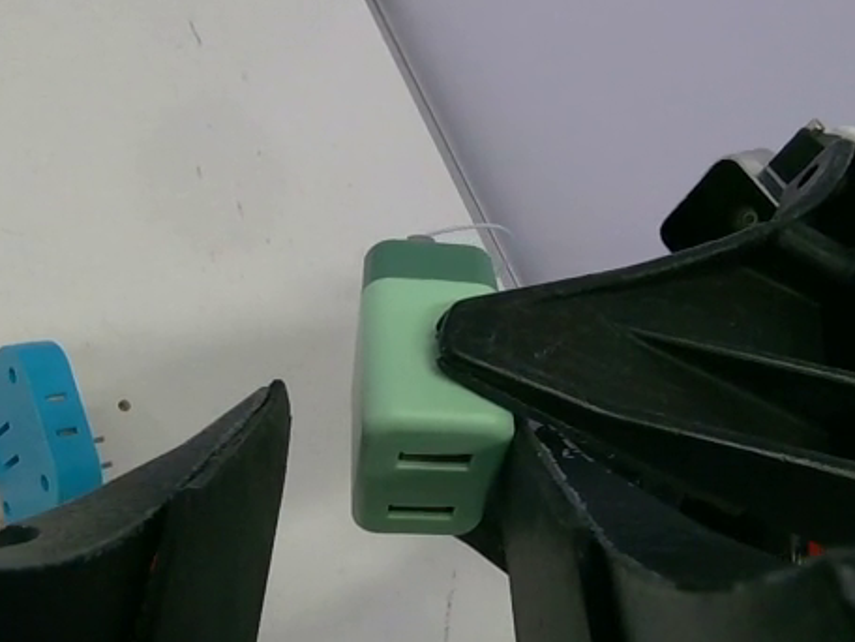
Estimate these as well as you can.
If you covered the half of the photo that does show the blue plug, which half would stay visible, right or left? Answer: Right.
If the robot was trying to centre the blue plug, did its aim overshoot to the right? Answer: Yes.
